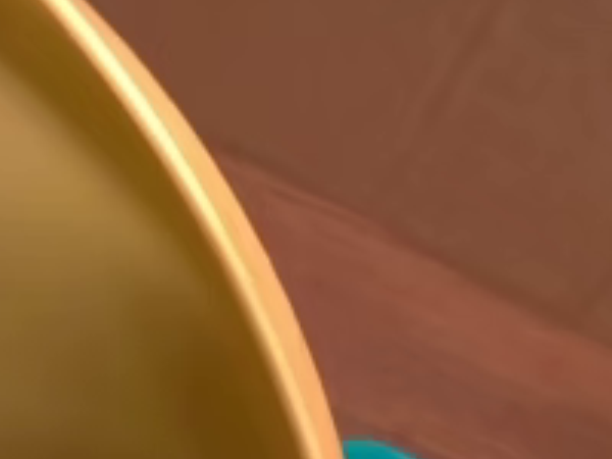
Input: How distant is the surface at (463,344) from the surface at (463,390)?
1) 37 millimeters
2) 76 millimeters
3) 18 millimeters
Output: 1
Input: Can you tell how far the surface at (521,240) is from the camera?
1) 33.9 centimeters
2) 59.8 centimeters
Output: 2
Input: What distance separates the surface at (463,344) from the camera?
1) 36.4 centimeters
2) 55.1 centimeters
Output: 2
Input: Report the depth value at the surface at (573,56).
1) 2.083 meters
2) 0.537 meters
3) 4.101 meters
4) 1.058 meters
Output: 2
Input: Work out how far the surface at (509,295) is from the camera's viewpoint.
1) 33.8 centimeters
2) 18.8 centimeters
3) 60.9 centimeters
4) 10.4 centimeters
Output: 3
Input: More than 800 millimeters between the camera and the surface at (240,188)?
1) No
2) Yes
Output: 1
